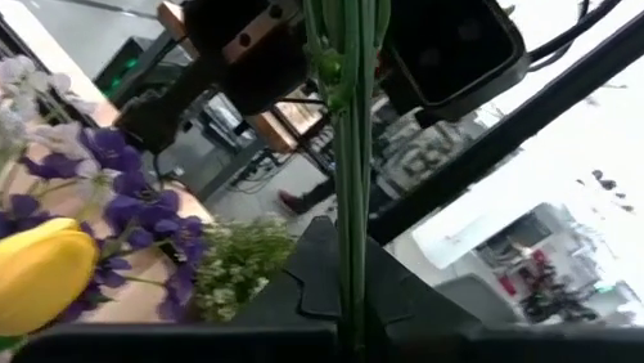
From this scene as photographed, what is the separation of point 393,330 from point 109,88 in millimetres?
2393

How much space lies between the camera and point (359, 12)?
3.14 inches

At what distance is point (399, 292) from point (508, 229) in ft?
16.858

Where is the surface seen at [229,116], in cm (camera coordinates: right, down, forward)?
(-65.6, -45.9, 289.0)

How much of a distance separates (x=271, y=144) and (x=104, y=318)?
1.126 metres

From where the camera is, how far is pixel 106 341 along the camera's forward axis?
35 mm

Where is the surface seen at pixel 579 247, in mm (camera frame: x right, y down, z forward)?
(2657, 682, 4453)

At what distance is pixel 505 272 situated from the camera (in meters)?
4.719

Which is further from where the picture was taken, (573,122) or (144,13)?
(573,122)

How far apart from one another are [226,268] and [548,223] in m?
4.820

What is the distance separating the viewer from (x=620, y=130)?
418.4 centimetres

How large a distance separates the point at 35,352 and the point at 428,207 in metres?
0.577

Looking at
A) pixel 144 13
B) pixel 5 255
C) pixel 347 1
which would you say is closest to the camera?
pixel 347 1

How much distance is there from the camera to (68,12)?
2.707 metres

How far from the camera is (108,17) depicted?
313.7 cm

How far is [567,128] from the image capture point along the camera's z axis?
451.9 centimetres

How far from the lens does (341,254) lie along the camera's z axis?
0.083 m

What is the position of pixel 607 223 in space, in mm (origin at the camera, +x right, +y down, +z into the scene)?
(2859, 416, 4318)

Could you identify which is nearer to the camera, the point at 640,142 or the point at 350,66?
the point at 350,66

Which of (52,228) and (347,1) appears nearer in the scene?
(347,1)

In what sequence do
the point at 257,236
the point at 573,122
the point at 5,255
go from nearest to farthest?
1. the point at 5,255
2. the point at 257,236
3. the point at 573,122

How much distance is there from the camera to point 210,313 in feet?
1.603

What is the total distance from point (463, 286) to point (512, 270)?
3.194 m
